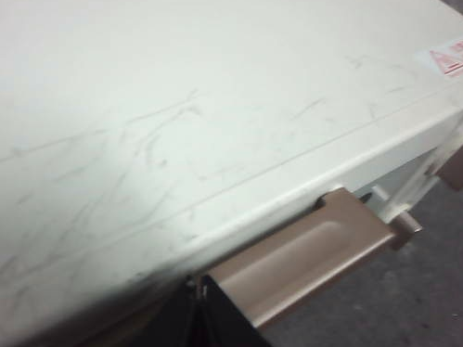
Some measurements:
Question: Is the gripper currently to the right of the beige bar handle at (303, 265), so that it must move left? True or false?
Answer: False.

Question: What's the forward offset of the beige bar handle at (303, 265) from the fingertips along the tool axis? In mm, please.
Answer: 17

